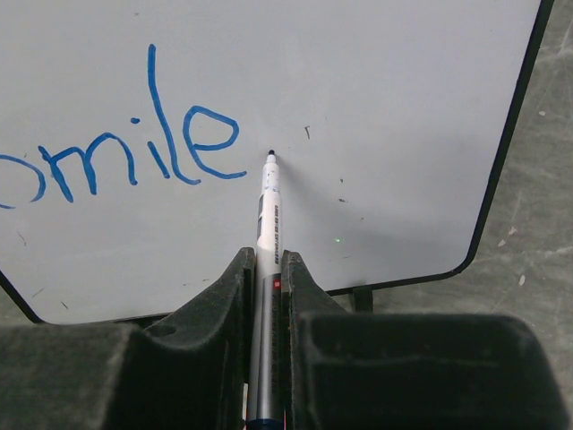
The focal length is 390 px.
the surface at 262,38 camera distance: 157 millimetres
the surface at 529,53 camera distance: 171 millimetres
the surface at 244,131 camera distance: 183 millimetres
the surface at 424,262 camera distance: 252 millimetres
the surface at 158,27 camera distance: 151 millimetres
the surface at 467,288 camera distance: 297 millimetres
